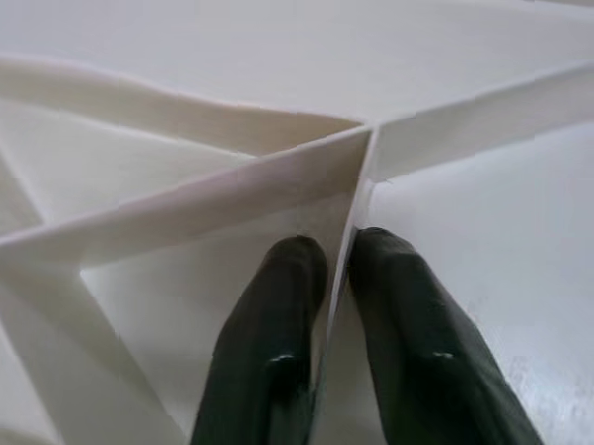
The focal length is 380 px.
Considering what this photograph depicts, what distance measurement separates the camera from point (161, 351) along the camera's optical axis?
0.344 ft

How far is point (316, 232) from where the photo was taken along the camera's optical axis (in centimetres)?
10.2

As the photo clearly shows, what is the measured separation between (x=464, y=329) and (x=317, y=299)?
27 millimetres

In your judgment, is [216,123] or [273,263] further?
[216,123]

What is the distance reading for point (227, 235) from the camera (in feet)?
0.36

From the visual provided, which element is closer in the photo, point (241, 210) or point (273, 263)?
point (273, 263)

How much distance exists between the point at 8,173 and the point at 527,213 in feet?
0.54

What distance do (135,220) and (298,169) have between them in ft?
0.17

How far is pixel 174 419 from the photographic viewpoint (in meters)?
0.10

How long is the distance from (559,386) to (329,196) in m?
0.07

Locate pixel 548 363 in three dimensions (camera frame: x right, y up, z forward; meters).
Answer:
(0.058, -0.033, 0.088)

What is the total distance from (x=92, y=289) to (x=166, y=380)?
36mm

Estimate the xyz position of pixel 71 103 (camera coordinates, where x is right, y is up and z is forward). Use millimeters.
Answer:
(-80, 41, 129)

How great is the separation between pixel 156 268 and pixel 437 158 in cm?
8.7

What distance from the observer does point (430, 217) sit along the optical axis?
10.7 centimetres

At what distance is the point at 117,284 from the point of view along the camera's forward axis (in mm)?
113

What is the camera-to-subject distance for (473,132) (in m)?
0.10

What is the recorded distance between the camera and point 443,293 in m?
0.07

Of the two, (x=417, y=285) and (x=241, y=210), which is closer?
(x=417, y=285)

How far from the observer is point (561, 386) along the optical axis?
3.39 inches

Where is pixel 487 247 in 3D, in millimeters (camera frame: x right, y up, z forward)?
(51, -7, 103)
